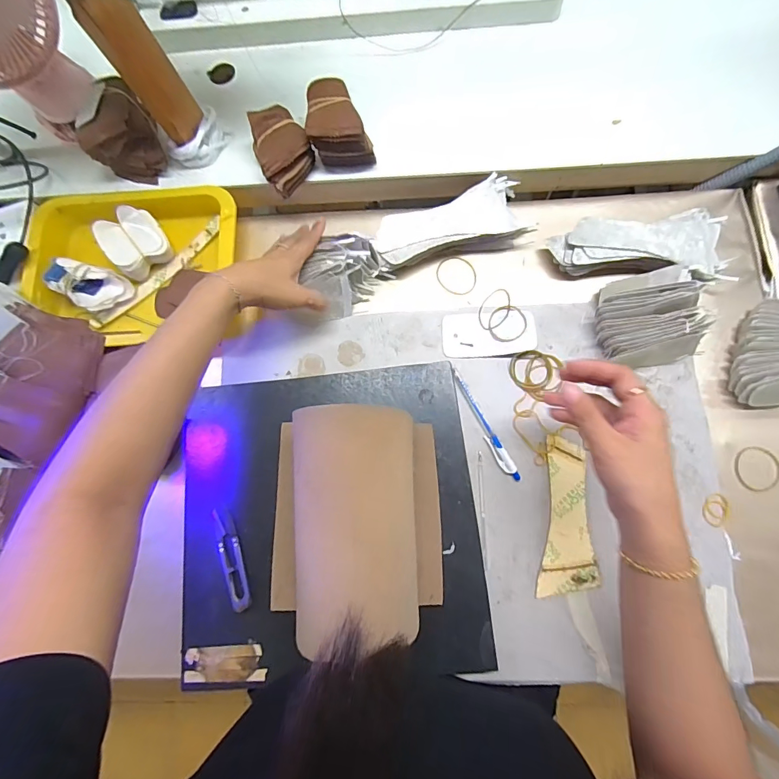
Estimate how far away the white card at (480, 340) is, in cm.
46.9
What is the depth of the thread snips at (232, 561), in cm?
41.6
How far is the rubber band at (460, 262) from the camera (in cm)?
49.4
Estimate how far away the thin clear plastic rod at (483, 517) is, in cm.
43.3
